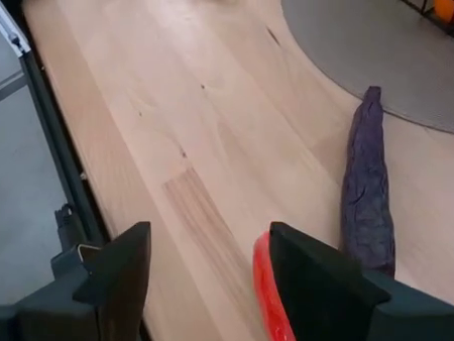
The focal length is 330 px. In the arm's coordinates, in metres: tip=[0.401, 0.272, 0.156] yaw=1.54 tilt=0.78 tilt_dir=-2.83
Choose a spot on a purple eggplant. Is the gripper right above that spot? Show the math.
Purple eggplant: at (367, 220)
Where the gripper would land: (258, 271)
Error right in the image ≈ 0.074 m
Error up in the image ≈ 0.031 m
Image right, in the arm's axes = (cos(yaw), sin(yaw)) = (cos(1.54), sin(1.54)) = (0.031, 1.000)
Image up, in the arm's axes = (-sin(yaw), cos(yaw)) = (-1.000, 0.031)
Move = error right · image right + error up · image up = 0.074 · (0.031, 1.000) + 0.031 · (-1.000, 0.031) = (-0.029, 0.075) m
New position = tip + move = (0.401, 0.272) + (-0.029, 0.075) = (0.372, 0.347) m
Length of the move = √((-0.029)² + 0.075²) = 0.080 m
Lined up (within 0.02 m)? 0.080 ≥ 0.02, so no
